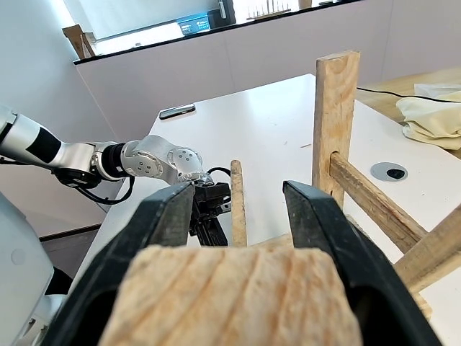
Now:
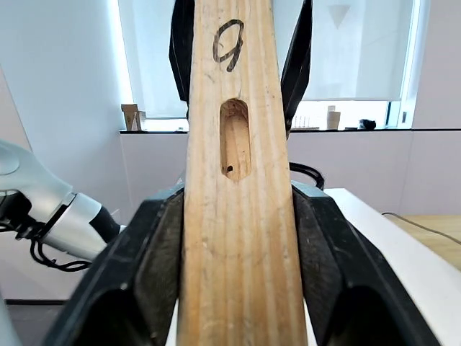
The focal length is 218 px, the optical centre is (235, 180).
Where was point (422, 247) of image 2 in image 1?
[368, 108]
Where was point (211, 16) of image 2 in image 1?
out of view
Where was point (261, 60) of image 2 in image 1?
out of view
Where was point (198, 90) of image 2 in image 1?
out of view
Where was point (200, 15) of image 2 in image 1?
out of view
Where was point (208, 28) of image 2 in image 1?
out of view
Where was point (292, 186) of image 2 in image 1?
on the gripper
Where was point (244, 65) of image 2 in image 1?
out of view
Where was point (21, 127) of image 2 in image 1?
out of view
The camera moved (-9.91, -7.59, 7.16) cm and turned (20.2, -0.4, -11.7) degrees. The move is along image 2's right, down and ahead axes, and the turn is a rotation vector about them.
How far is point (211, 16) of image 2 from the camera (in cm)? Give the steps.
In image 1: out of view, so can't triangulate
Depth ≈ 10.6 cm
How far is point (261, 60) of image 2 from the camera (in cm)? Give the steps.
In image 1: out of view, so can't triangulate
Depth ≈ 10.0 cm
